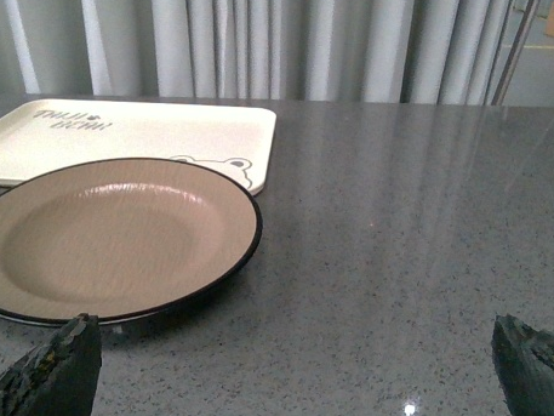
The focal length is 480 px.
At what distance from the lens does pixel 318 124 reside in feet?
2.285

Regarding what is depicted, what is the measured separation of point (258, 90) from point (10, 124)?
379 mm

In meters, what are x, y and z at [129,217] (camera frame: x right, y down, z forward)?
(-0.130, 0.009, 0.415)

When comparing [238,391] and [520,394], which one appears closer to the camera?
[520,394]

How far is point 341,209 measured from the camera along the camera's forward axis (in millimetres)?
485

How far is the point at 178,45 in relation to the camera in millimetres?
745

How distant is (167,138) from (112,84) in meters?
0.219

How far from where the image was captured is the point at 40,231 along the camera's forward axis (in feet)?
1.248

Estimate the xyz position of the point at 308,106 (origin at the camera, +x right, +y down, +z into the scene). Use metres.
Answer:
(0.048, -0.159, 0.766)

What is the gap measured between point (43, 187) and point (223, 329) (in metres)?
0.209

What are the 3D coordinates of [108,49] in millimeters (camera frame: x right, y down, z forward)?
(-263, -248, 742)

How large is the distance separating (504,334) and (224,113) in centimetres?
63.7

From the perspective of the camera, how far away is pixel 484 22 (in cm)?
73.9

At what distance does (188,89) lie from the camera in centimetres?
78.7

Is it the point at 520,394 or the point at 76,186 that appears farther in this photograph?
the point at 76,186

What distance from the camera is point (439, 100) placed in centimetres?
81.1

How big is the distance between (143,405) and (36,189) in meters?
0.225

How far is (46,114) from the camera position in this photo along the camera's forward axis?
0.705 m

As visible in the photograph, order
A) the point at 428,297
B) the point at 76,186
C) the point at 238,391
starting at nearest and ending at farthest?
the point at 238,391
the point at 428,297
the point at 76,186

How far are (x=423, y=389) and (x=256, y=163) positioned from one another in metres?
0.338

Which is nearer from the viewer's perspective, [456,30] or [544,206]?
[544,206]

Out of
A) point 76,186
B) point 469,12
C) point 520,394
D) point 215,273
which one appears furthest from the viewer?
point 469,12

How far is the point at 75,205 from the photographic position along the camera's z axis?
41.2cm
